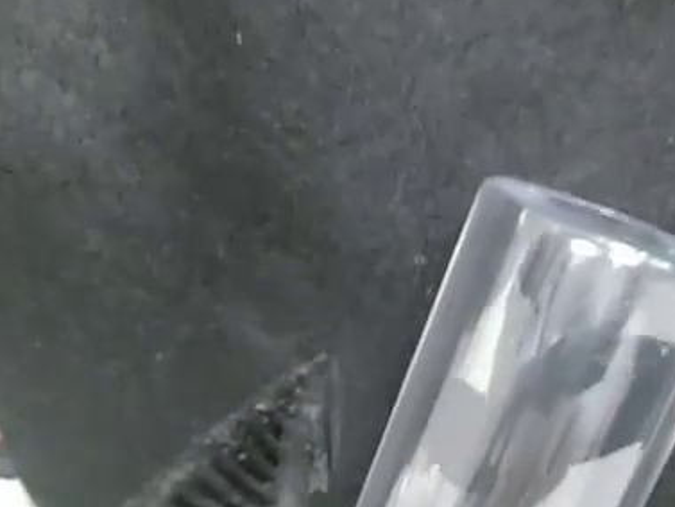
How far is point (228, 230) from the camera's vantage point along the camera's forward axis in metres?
0.148

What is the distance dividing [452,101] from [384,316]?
0.040m

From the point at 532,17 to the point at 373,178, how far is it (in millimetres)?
38

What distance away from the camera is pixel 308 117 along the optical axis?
143mm

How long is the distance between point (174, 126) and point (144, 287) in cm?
3.0

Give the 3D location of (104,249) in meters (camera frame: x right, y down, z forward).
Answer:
(-0.042, -0.001, 0.152)

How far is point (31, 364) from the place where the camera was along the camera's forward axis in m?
0.158

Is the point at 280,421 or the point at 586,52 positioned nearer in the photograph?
the point at 280,421

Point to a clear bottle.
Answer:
[518, 489]

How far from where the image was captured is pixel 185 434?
0.157 metres

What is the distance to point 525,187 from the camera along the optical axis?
13.6 cm

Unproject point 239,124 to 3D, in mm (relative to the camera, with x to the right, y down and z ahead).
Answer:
(-17, -22, 144)

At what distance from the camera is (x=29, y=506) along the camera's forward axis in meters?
0.164

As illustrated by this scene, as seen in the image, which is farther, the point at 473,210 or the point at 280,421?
the point at 473,210

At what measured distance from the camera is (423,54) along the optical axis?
138 millimetres

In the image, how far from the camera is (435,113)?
0.458ft

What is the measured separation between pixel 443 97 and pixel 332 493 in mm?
76
